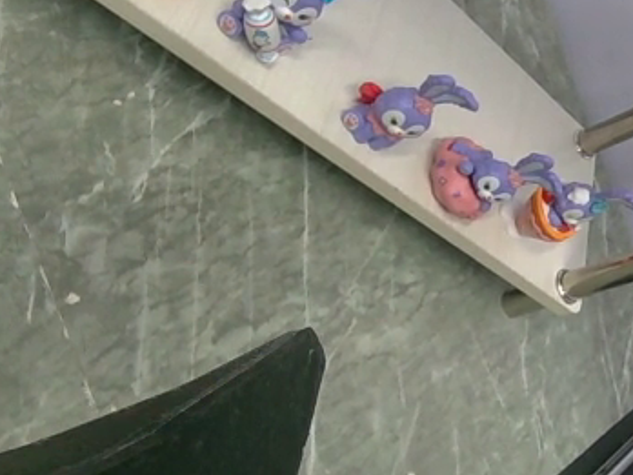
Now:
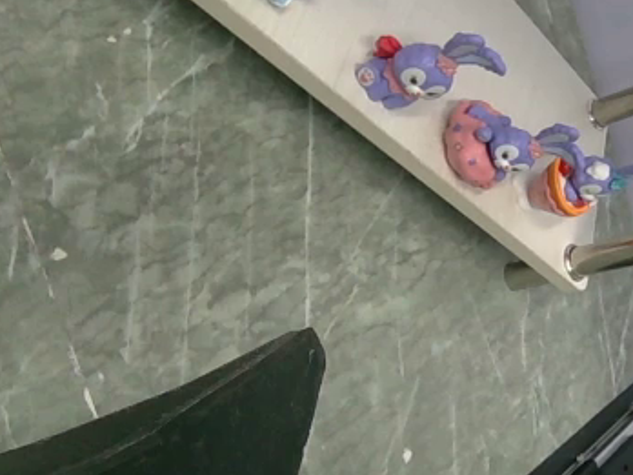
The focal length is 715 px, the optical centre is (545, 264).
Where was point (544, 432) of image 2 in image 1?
[549, 454]
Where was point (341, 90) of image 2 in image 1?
[328, 135]
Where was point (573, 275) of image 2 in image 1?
[566, 298]
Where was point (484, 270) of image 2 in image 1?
[481, 299]
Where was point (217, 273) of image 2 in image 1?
[220, 311]
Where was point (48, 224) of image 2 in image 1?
[62, 272]
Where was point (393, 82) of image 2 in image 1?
[376, 125]
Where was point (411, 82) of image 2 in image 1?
[392, 123]
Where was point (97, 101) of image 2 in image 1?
[105, 158]
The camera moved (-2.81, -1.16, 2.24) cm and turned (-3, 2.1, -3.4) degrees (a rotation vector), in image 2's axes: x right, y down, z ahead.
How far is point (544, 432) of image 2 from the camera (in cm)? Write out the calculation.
In image 1: (549, 454)
Lens distortion: small
Corrected for the turn = (549, 454) rotated by (3, -2.1, 3.4) degrees = (513, 414)
Disparity in x = 513 - 544 = -31 px
Pixels from centre = 513 - 545 = -32 px
Depth = (focal length × move right - pixels from centre × move ahead) / disparity = (715 × (-2.81) - (-32) × 2.24) / (-31) = (-2009.15 - (-71.68)) / (-31) = -1937.47 / (-31) = 62.5 cm
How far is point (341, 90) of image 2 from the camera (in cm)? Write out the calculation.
In image 1: (328, 135)
Lens distortion: small
Corrected for the turn = (328, 135) rotated by (3, -2.1, 3.4) degrees = (306, 80)
Disparity in x = 306 - 341 = -35 px
Pixels from centre = 306 - 545 = -239 px
Depth = (focal length × move right - pixels from centre × move ahead) / disparity = (715 × (-2.81) - (-239) × 2.24) / (-35) = (-2009.15 - (-535.36)) / (-35) = -1473.79 / (-35) = 42.1 cm
